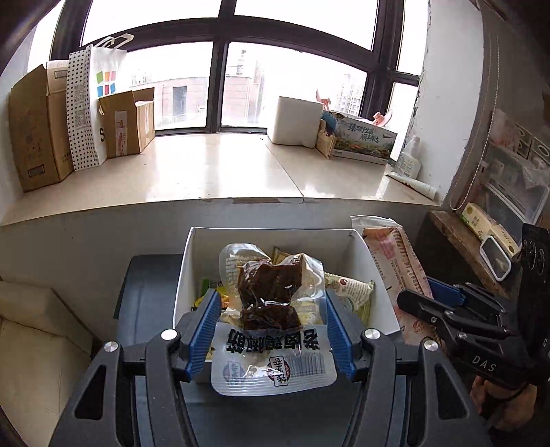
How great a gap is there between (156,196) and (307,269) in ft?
1.11

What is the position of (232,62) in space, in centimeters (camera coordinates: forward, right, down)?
(60.5, -15.4, -68.8)

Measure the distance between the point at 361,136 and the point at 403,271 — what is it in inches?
26.49

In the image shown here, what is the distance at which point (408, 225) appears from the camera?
1.833ft

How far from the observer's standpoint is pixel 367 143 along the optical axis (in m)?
0.68

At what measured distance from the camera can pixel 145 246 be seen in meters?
0.39

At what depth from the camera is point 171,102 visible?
25.71 inches

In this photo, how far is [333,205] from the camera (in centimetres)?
44.0

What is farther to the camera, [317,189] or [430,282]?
[317,189]

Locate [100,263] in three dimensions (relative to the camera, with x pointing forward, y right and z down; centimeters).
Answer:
(38.0, -40.7, 6.0)

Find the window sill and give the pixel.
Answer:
(206,171)

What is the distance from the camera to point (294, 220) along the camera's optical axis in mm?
439

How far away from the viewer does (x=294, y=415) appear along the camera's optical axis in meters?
0.22

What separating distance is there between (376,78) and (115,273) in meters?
1.25

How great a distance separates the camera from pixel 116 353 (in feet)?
0.18

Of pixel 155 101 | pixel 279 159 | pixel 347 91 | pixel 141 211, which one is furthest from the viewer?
pixel 347 91

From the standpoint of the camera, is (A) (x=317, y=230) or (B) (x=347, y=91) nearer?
(A) (x=317, y=230)

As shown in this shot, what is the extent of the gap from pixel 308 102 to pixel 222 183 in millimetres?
451
